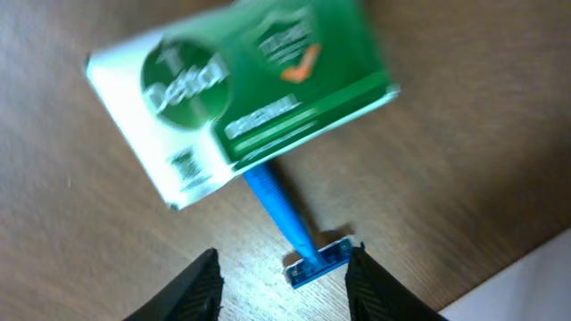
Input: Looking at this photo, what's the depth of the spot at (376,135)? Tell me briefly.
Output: 139 millimeters, roughly.
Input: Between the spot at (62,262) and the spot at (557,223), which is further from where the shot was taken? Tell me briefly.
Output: The more distant is the spot at (557,223).
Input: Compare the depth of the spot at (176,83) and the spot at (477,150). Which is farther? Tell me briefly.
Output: The spot at (477,150) sits farther back.
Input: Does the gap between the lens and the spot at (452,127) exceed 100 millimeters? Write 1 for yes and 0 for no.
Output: 1
